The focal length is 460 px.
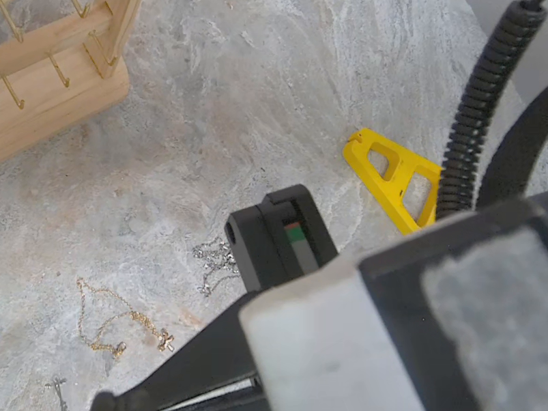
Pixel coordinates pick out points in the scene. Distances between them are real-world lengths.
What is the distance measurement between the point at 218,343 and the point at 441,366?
82 mm

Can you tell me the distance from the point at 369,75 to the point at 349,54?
1.24 inches

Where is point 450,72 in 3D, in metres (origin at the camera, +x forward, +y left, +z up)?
(0.629, -0.198, 0.154)

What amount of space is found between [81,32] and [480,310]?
319mm

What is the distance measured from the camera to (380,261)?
3.17 inches

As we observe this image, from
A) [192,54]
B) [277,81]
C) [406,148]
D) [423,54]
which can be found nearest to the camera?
[192,54]

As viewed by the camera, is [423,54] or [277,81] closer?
[277,81]

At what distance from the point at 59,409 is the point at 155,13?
1.159ft

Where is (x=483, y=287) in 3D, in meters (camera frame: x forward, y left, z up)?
(0.077, -0.027, -0.010)

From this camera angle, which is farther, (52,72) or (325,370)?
(52,72)

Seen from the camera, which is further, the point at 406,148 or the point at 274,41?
the point at 406,148

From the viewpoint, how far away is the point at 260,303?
84 millimetres

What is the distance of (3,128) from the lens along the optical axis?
33.8 cm

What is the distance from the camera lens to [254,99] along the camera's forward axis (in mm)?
485

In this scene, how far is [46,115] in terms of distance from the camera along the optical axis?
35.9 cm

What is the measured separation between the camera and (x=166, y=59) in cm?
44.1

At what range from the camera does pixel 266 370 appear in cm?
8.1

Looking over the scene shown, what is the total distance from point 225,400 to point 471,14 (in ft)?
2.126

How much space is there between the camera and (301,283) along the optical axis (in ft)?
0.281

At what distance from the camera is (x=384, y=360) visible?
7.8cm

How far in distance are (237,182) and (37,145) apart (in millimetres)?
193

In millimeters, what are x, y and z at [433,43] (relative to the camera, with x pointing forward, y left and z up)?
(626, -182, 188)

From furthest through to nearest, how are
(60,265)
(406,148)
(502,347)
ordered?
(406,148) > (60,265) > (502,347)
